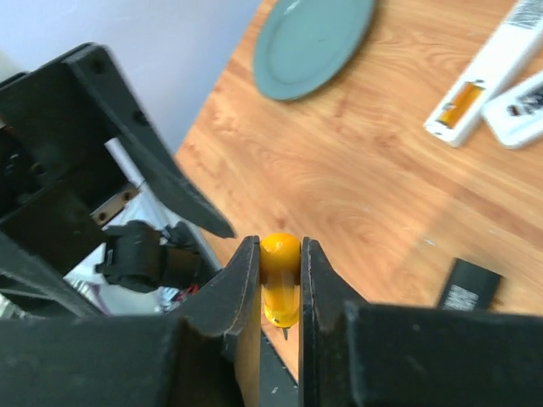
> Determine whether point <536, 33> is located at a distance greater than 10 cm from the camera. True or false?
True
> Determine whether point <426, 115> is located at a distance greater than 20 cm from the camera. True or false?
True
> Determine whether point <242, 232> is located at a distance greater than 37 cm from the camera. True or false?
True
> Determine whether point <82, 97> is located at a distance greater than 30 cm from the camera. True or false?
False
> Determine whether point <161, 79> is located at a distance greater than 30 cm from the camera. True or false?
True
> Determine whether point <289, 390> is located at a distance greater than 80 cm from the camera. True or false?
False
